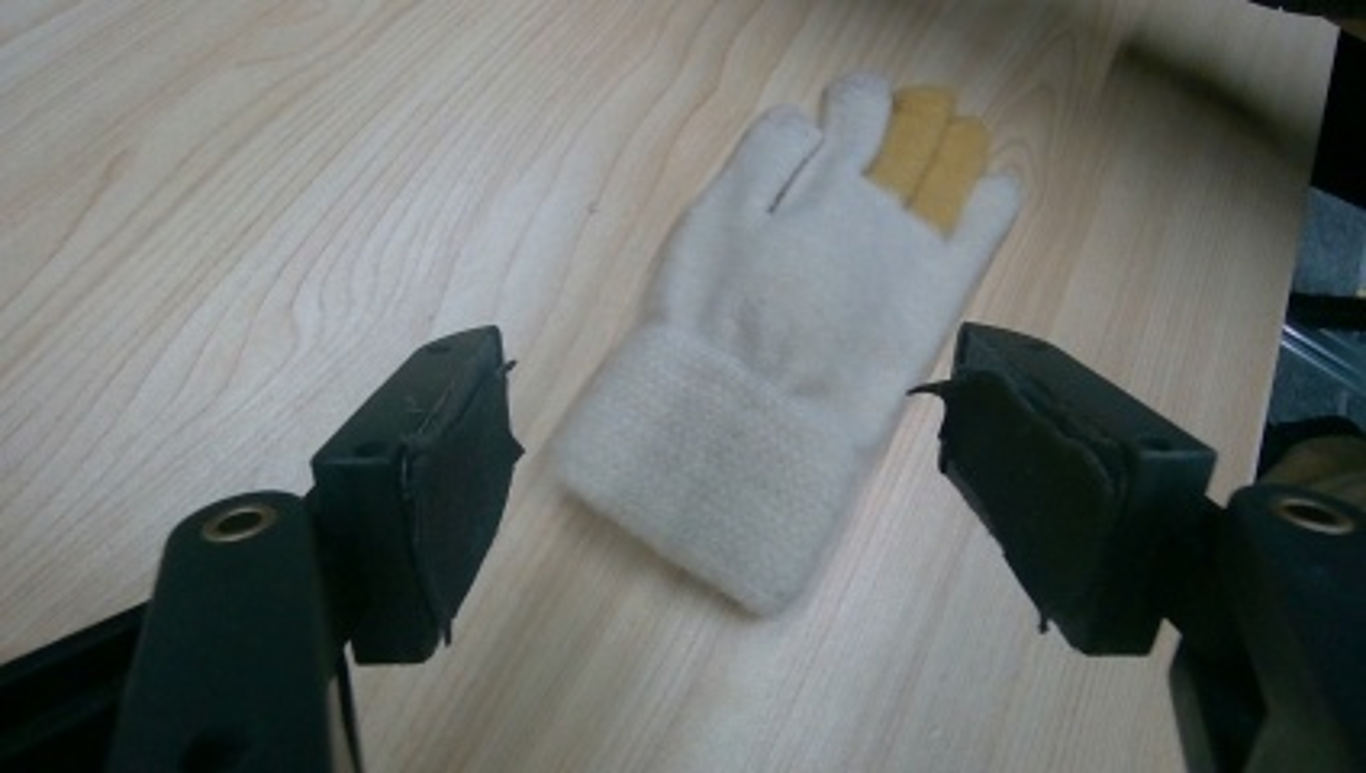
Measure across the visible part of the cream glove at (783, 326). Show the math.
Physical size ≈ 8.4 cm
Opposite edges: (665, 259), (903, 394)
Apparent size = sqrt((903 - 665)^2 + (394 - 259)^2) = 274 px
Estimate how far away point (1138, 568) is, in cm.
7.2
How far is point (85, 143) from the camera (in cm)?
20.5
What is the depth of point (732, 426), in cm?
18.8
